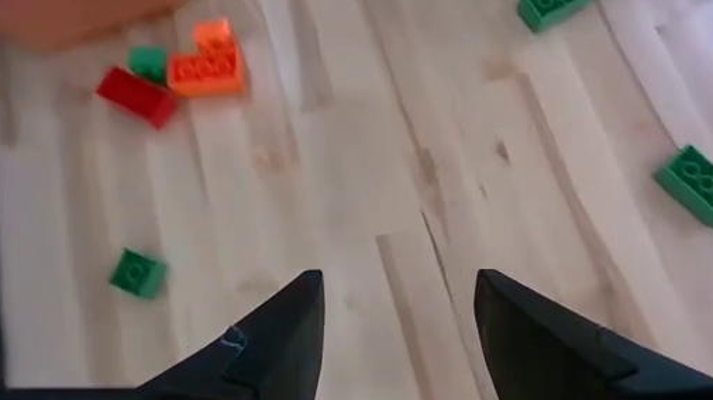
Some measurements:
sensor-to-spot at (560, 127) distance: 0.403 meters
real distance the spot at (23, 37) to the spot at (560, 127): 0.487 meters
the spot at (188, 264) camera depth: 0.388 meters
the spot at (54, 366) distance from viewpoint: 0.369 meters
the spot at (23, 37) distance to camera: 0.420 meters
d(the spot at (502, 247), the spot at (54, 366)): 0.377 meters
